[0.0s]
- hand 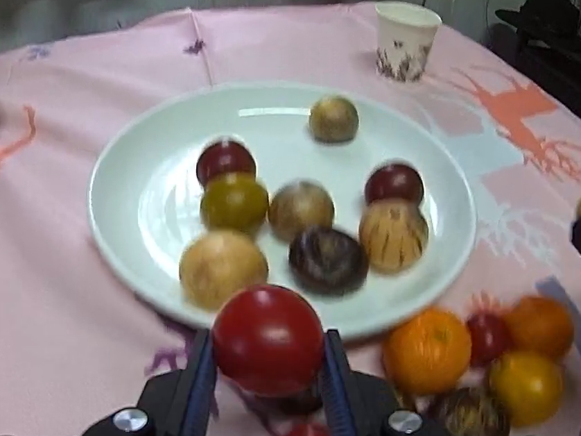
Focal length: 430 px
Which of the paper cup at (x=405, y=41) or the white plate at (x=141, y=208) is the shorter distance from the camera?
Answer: I'd say the white plate.
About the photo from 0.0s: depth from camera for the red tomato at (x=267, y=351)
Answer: Roughly 0.104 m from the viewpoint.
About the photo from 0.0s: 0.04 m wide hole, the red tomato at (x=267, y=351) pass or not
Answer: yes
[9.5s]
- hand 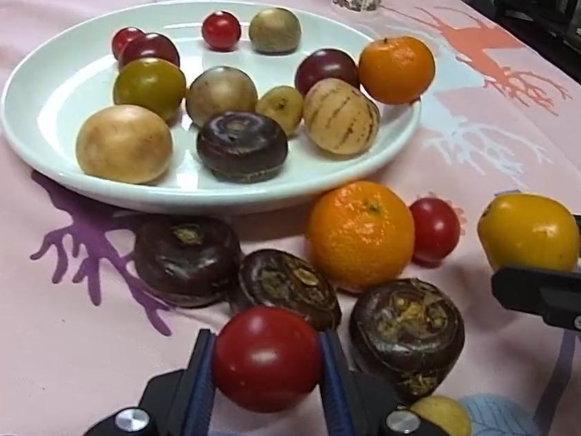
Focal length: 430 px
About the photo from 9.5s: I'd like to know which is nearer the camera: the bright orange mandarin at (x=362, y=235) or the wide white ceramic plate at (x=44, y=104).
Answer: The bright orange mandarin is closer.
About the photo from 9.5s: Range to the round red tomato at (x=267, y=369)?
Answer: Roughly 0.101 m.
